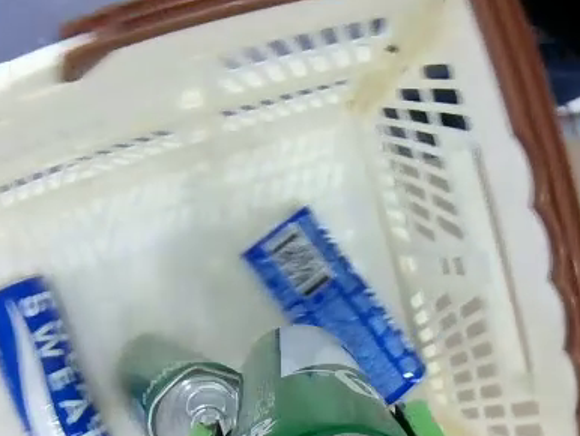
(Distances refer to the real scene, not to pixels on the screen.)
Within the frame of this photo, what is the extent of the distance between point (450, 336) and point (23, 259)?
282mm

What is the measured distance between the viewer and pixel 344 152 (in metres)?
0.366

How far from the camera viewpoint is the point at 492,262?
0.746 ft

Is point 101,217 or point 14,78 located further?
point 101,217

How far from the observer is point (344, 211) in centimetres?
36.3

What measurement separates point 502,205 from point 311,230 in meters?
0.135

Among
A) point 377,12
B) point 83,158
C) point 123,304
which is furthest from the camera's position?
point 123,304

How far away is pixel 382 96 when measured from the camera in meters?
0.312

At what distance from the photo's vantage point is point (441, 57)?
0.222m

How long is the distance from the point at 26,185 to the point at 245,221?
0.468ft

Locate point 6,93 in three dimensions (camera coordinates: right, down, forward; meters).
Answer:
(-0.099, -0.046, 0.171)

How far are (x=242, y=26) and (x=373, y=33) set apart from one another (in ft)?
0.245

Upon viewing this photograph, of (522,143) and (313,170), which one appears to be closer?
(522,143)

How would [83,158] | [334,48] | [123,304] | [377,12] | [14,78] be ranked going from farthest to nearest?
1. [123,304]
2. [83,158]
3. [334,48]
4. [377,12]
5. [14,78]

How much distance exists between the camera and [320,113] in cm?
36.2

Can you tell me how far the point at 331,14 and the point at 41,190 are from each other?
23.1cm

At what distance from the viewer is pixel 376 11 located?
0.205 m

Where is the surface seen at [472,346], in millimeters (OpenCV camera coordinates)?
(97, 67, 271)

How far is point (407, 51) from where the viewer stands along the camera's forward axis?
255 millimetres

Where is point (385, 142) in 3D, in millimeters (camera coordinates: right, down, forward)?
(58, -47, 327)

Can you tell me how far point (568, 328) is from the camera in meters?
0.175

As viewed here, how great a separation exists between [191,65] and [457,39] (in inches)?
4.14

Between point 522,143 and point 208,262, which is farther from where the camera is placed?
point 208,262
